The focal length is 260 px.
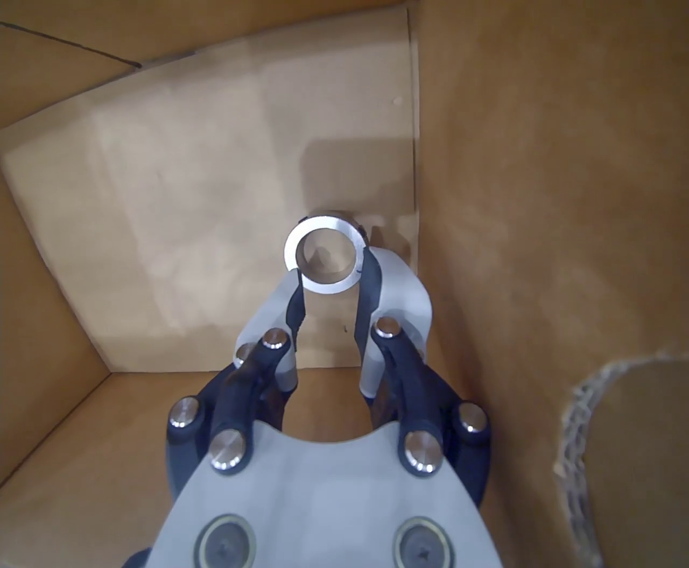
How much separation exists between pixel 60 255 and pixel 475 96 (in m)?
0.286

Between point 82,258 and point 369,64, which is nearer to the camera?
point 369,64

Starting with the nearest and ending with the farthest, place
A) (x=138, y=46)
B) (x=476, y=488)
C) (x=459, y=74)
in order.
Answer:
(x=476, y=488), (x=459, y=74), (x=138, y=46)

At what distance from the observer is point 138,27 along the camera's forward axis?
0.320ft

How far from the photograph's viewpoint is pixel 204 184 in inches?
6.21

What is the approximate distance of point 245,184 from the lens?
0.510ft

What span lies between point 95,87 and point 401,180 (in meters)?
0.189

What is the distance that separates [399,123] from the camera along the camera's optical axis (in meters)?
0.135

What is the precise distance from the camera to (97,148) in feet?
0.506

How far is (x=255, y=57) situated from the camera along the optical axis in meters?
0.128

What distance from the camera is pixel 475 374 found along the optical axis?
0.090 m

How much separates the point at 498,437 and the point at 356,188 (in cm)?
13.1

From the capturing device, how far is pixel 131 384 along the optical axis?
22.5 centimetres

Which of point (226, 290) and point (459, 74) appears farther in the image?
point (226, 290)

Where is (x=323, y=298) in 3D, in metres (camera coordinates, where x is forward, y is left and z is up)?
(0.182, 0.008, -0.018)

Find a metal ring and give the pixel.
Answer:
[322, 284]

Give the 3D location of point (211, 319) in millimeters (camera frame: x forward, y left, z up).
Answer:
(199, 95, -37)
